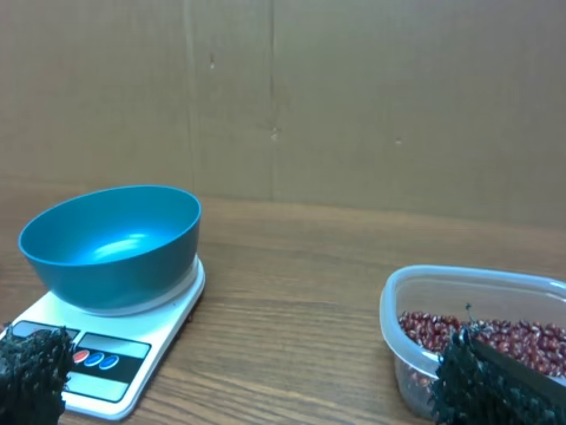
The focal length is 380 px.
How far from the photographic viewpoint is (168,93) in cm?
62.3

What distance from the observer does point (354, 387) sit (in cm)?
31.2

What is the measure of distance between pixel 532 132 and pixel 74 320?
595mm

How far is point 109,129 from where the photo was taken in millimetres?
675

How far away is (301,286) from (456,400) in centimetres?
34.8

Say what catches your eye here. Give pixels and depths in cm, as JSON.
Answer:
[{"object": "beans", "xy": [509, 340], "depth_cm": 30.4}, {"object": "tub", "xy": [498, 286], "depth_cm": 32.6}, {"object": "bowl", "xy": [111, 242], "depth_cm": 42.4}]

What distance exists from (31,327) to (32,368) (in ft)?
1.068

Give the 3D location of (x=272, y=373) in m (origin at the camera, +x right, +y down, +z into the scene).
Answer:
(-0.009, 0.136, 0.324)

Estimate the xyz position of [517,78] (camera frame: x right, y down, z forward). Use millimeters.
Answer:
(300, -172, 508)

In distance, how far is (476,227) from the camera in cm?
56.6

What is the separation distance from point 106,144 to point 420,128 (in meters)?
0.539

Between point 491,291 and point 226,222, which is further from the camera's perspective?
point 226,222

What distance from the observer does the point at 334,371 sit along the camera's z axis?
0.326 metres

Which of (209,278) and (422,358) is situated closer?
(422,358)

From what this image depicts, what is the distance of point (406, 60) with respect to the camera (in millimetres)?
529

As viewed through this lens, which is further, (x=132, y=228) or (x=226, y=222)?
(x=226, y=222)

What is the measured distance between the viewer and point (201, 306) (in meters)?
0.401

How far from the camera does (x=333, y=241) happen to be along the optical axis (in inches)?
20.79
